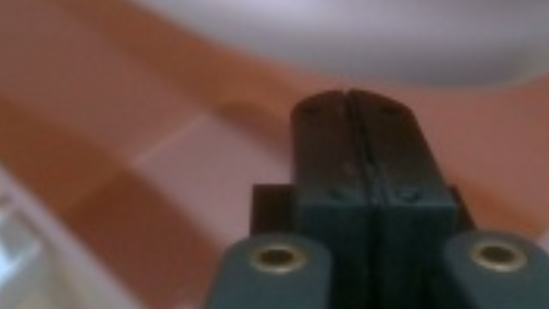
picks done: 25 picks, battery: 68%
I need the actual distance from the spot at (120, 120) to the spot at pixel (519, 45), not the on-screen one. Measure in centimeters. A rough figure will do.
Answer: 26 cm
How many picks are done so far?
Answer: 25 picks.
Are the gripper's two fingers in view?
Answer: Yes, both fingers are visible in the lower part of the photo.
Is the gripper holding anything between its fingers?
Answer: No, nothing's held.
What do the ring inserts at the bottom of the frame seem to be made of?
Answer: They look like brass or a similar gold-coloured metal.
